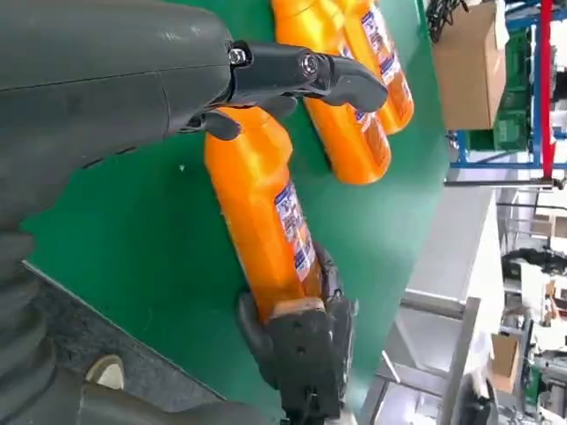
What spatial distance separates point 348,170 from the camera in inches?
18.84

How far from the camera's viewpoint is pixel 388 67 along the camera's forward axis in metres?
0.467

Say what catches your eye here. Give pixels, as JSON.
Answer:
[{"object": "bottle", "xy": [267, 213]}]

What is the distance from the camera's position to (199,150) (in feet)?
1.163

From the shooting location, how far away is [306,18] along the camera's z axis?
367 mm

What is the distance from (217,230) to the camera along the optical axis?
380 mm

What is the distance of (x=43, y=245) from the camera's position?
25.5 centimetres

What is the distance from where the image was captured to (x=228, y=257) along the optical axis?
0.394 meters

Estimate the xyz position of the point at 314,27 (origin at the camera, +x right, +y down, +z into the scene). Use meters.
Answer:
(0.031, -0.179, 0.370)

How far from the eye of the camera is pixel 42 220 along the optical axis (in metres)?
0.253
